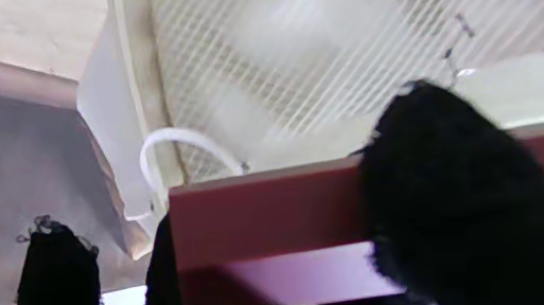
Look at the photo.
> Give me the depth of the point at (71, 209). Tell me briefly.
The camera is separated from the point at (71, 209) by 52.1 cm.
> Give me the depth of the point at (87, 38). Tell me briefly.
The camera is separated from the point at (87, 38) by 41.2 cm.
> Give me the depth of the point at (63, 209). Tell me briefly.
The camera is separated from the point at (63, 209) by 51.2 cm.
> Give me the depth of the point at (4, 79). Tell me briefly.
The camera is separated from the point at (4, 79) by 47.4 cm.
